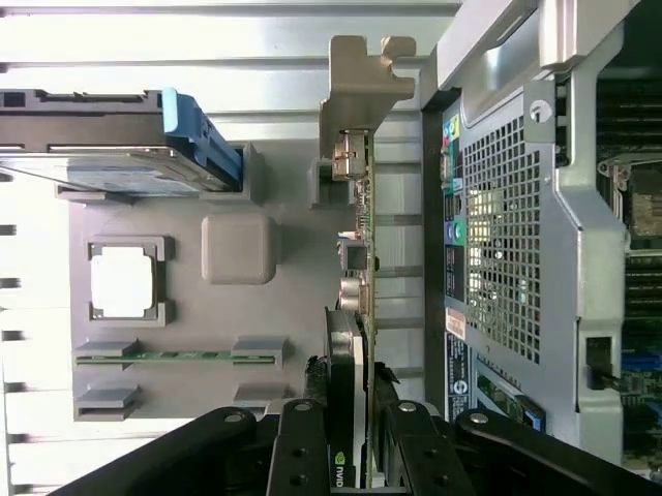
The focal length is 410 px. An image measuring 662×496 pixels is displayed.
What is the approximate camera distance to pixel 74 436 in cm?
31.6

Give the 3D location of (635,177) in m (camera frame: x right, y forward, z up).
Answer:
(0.227, 0.299, 0.056)

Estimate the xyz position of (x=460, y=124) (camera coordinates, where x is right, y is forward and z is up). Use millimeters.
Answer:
(85, 264, 83)

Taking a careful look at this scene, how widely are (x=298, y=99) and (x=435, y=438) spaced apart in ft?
0.904

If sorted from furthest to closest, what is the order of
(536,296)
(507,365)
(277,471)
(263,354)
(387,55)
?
(263,354) > (507,365) > (536,296) > (387,55) > (277,471)

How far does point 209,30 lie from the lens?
306 mm

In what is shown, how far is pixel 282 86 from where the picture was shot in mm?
309

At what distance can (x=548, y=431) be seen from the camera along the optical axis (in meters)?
0.169

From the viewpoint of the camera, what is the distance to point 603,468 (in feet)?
0.263

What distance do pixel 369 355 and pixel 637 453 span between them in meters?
0.304

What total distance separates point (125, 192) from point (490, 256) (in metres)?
0.236

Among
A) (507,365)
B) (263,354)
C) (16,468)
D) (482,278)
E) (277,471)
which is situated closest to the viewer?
(277,471)

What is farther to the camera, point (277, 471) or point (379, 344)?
point (379, 344)

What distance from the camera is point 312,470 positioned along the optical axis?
0.077 meters

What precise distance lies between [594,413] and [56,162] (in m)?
0.236

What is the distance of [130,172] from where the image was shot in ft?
0.645

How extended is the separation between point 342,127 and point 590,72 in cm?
10.6

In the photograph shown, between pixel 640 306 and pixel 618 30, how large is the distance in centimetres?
22.8

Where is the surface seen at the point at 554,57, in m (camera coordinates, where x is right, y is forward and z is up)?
(0.086, 0.154, 0.075)

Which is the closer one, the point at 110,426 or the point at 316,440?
the point at 316,440

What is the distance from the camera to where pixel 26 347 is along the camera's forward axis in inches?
12.27

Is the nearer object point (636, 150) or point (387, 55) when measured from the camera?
point (387, 55)

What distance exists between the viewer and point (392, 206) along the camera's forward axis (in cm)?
31.4
